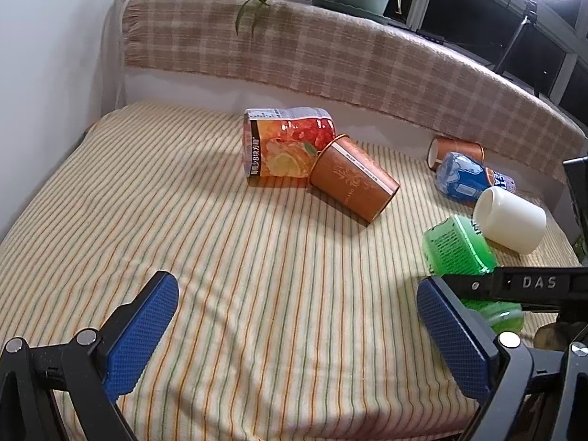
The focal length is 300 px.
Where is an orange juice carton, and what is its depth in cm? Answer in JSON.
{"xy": [284, 142], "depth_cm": 30.2}
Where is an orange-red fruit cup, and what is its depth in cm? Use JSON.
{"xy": [345, 172], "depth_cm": 30.0}
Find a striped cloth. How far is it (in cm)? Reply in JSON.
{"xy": [294, 347], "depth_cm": 19.5}
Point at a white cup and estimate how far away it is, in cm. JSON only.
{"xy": [507, 220], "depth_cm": 30.5}
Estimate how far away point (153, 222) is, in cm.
25.4
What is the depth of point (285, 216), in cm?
30.3
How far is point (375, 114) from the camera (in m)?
0.442
